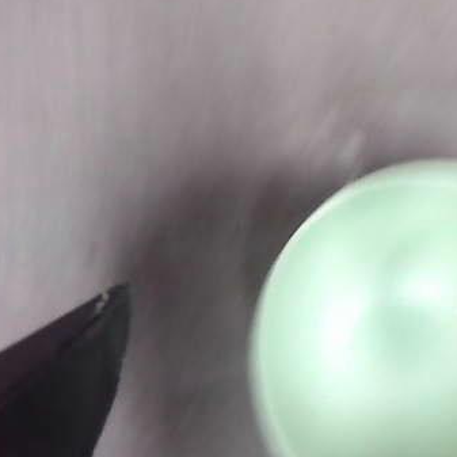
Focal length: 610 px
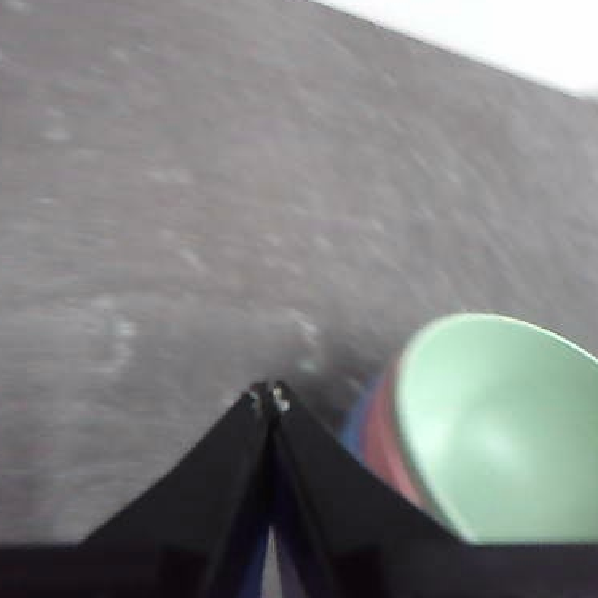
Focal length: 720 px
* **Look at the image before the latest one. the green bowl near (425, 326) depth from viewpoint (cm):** 31.2
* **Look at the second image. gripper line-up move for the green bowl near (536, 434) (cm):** right 14.5, down 15.5
